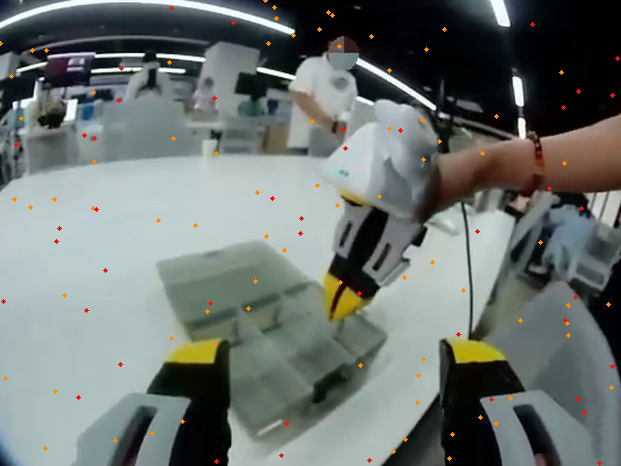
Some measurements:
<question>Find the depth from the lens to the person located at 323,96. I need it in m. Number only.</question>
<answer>1.51</answer>
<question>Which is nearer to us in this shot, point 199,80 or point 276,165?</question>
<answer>point 276,165</answer>
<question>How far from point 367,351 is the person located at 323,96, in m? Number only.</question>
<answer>1.63</answer>
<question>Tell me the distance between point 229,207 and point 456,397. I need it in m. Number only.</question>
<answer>0.59</answer>
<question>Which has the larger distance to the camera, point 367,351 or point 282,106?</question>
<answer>point 282,106</answer>
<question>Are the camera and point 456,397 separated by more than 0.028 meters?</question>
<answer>yes</answer>
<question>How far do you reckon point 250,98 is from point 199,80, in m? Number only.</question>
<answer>1.64</answer>
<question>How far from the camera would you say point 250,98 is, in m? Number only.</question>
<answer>3.71</answer>
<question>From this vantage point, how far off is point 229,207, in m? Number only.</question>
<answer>0.59</answer>
